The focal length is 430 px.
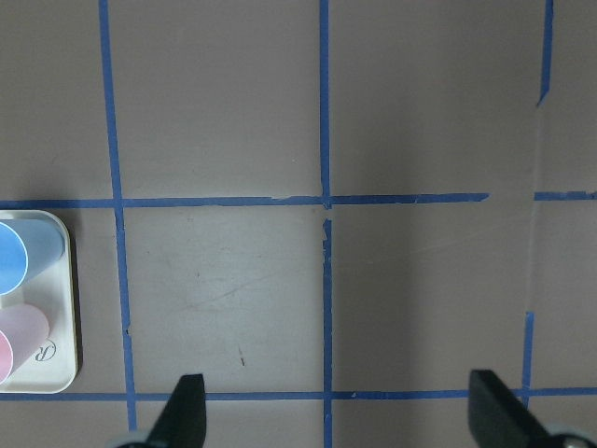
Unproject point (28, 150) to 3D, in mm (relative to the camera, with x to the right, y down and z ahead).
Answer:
(-314, -86, 496)

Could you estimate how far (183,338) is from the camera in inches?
20.69

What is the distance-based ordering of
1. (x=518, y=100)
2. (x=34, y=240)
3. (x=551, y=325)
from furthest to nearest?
1. (x=551, y=325)
2. (x=518, y=100)
3. (x=34, y=240)

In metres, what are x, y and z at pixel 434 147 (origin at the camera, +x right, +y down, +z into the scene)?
(0.151, -0.089, 0.492)

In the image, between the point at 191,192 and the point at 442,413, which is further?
the point at 442,413

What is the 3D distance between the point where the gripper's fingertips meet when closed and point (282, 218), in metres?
0.35

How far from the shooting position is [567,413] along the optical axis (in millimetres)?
536

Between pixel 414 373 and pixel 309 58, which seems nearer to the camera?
pixel 309 58

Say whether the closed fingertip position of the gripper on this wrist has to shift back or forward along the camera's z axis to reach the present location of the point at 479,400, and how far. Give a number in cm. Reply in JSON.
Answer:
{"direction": "back", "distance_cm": 2.4}

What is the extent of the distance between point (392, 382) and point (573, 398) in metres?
0.23

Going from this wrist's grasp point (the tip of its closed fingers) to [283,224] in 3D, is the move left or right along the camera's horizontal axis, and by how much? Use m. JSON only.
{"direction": "left", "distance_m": 0.033}

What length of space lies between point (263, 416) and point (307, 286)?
17.6cm

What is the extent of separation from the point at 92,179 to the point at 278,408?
353mm

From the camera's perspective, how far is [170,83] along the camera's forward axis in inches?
19.08

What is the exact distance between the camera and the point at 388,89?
484mm

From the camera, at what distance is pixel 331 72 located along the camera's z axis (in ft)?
1.58

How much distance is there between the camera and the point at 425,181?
497 mm

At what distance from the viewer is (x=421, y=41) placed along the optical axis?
0.48 meters

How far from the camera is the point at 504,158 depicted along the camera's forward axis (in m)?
0.49

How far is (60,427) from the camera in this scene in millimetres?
542

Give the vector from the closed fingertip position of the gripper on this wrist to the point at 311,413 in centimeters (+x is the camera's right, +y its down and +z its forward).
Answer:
(0.0, 17.6, 37.7)

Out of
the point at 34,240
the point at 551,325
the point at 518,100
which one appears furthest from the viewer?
the point at 551,325

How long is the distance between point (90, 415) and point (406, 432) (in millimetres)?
396

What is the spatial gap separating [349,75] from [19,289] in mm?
461

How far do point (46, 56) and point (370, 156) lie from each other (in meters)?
0.38

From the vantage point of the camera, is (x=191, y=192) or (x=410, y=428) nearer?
(x=191, y=192)

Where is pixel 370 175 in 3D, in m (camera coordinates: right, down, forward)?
(0.080, -0.057, 0.497)
